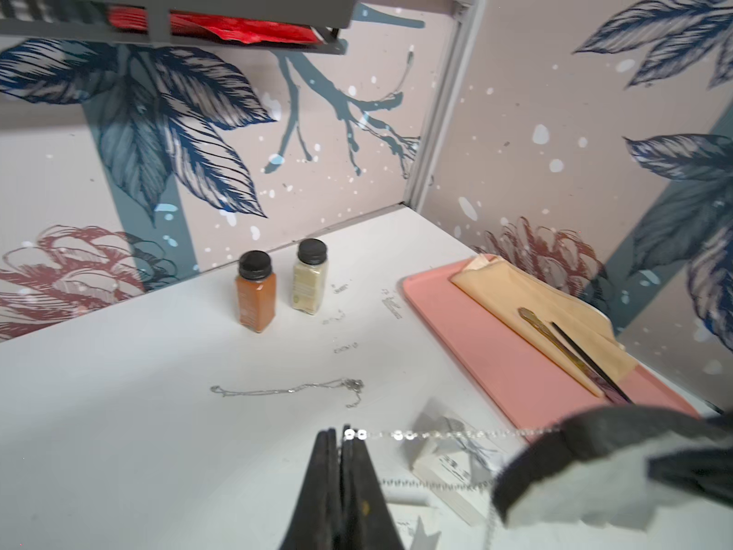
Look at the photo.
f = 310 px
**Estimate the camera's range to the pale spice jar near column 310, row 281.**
Maybe 44 centimetres.

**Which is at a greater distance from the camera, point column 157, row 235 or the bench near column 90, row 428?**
Point column 157, row 235 is more distant.

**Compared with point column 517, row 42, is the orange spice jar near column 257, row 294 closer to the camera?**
yes

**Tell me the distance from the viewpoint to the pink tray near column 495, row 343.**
It's about 51 centimetres away.

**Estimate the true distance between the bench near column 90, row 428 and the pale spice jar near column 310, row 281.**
About 29 centimetres, straight-line.

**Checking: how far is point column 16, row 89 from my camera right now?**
Looks like 28 centimetres.

